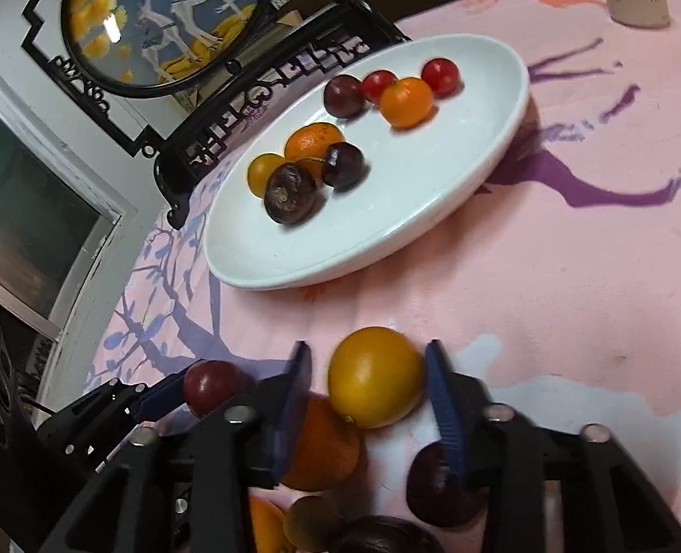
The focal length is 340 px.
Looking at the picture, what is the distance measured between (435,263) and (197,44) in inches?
15.67

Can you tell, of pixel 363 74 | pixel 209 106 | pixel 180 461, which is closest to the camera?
pixel 180 461

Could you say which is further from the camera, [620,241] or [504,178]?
[504,178]

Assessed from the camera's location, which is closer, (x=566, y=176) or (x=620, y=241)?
(x=620, y=241)

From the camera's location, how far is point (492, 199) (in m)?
0.149

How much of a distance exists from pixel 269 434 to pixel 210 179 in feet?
1.435

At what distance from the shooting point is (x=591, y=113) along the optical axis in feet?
0.433

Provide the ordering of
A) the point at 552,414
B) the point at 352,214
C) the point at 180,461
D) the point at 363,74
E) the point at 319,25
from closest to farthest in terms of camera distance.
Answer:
the point at 180,461 < the point at 552,414 < the point at 352,214 < the point at 363,74 < the point at 319,25

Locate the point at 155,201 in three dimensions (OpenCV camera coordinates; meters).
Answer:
(-0.769, -0.299, 1.213)

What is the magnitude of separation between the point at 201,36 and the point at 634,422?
0.500 metres

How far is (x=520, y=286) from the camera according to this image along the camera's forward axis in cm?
12.0

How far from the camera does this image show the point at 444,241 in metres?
0.153

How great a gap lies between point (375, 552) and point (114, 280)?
1.336 meters

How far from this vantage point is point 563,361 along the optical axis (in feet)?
0.313

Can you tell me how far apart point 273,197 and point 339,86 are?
120mm

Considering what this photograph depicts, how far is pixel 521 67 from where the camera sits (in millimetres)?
134

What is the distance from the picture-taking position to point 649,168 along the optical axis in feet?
0.324

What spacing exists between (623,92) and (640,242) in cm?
11.1

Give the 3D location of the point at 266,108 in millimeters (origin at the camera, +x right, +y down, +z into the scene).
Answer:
(-109, -236, 426)

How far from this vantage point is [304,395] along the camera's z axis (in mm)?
108

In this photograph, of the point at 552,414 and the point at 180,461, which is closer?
the point at 180,461

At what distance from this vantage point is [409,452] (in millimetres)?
112

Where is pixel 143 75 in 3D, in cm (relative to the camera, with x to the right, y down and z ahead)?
(-26.6, -25.7, 32.5)
